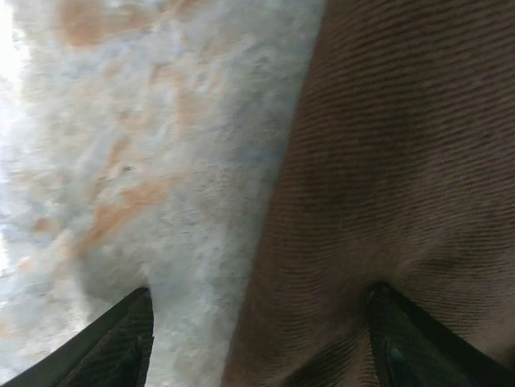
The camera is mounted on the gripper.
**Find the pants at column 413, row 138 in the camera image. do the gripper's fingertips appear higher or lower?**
In the camera image, the gripper's fingertips appear lower than the pants at column 413, row 138.

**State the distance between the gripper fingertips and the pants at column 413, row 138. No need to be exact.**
Distance is 0.06 meters.

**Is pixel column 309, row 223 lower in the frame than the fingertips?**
No.

